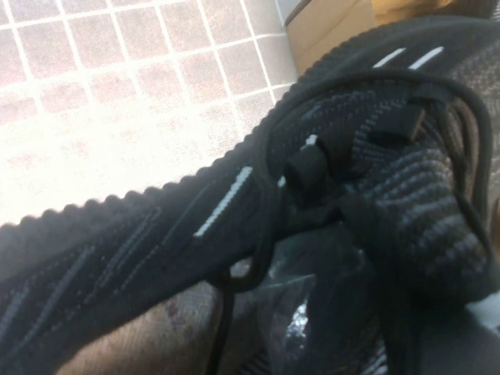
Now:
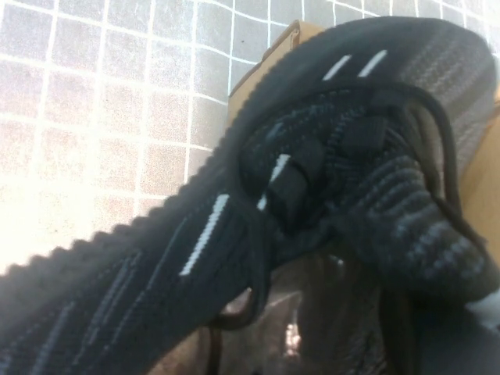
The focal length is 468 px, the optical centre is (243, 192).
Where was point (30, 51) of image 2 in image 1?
[110, 56]
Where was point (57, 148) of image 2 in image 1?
[171, 135]
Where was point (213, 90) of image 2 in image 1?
[270, 25]
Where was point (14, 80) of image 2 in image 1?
[111, 90]
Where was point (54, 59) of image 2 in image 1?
[132, 56]
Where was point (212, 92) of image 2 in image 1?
[269, 28]
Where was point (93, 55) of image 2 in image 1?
[161, 37]
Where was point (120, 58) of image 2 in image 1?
[183, 30]
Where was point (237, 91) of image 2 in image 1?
[295, 20]
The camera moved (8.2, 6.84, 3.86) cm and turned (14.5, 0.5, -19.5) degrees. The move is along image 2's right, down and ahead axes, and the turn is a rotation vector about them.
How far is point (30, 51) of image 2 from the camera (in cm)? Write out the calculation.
Same point in image 1: (110, 56)
Lens distortion: small
Without the rotation = (110, 56) rotated by (-14.5, -0.5, 19.5) degrees = (143, 141)
Disparity in x = 143 - 30 = 113 px
Pixels from centre = 143 - 243 = -100 px
Depth = (focal length * move right - pixels from centre * move ahead) / disparity = (468 * 8.2 - (-100) * 3.86) / 113 = (3837.6 - (-386)) / 113 = 4223.6 / 113 = 37.4 cm
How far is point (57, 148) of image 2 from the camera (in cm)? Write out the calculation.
Same point in image 1: (171, 135)
Lens distortion: small
Without the rotation = (171, 135) rotated by (-14.5, -0.5, 19.5) degrees = (170, 230)
Disparity in x = 170 - 57 = 113 px
Pixels from centre = 170 - 243 = -73 px
Depth = (focal length * move right - pixels from centre * move ahead) / disparity = (468 * 8.2 - (-73) * 3.86) / 113 = (3837.6 - (-281.78)) / 113 = 4119.38 / 113 = 36.5 cm
